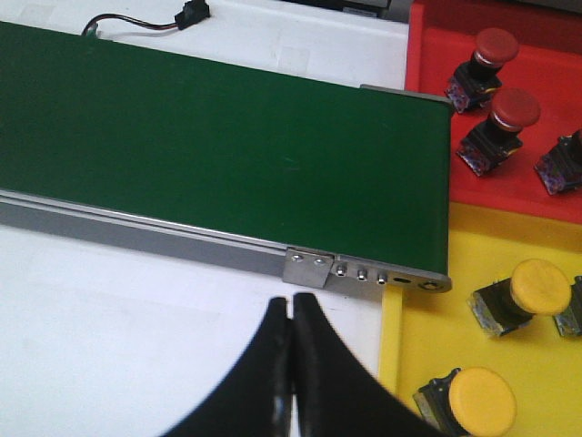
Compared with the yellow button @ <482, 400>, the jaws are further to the left in the image.
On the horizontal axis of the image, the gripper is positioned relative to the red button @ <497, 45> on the left.
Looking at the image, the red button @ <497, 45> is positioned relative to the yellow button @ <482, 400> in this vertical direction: up.
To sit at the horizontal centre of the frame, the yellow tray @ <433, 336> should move left.
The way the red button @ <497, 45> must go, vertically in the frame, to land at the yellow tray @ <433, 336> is down.
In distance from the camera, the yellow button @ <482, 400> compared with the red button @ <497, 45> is closer.
